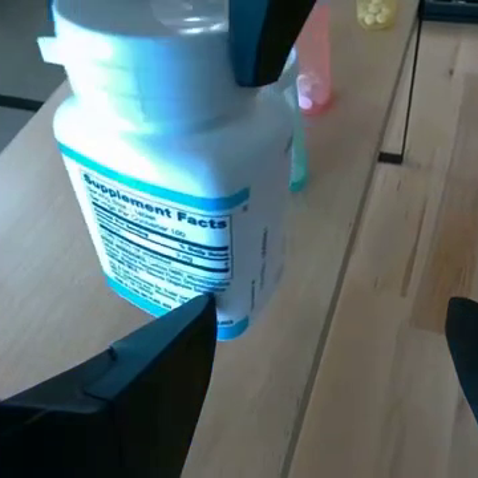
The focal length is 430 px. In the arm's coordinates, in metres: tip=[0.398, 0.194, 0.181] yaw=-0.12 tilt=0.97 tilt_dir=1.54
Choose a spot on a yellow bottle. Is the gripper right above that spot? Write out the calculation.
Yellow bottle: pixel (373, 21)
Going straight down, the gripper lands at: (361, 452)
Gap right in the image ≈ 0.028 m
Gap up in the image ≈ 0.202 m
Image right, in the arm's axes = (cos(yaw), sin(yaw)) = (cos(-0.12), sin(-0.12)) = (0.993, -0.120)
Image up, in the arm's axes = (-sin(yaw), cos(yaw)) = (0.120, 0.993)
Move = gap right × image right + gap up × image up = 0.028 × (0.993, -0.120) + 0.202 × (0.120, 0.993) = (0.052, 0.197) m
Target = tip + move = (0.398, 0.194) + (0.052, 0.197) = (0.450, 0.391) m
Length of the move = √(0.052² + 0.197²) = 0.204 m
Lined up (within 0.02 m)? 0.204 ≥ 0.02, so no
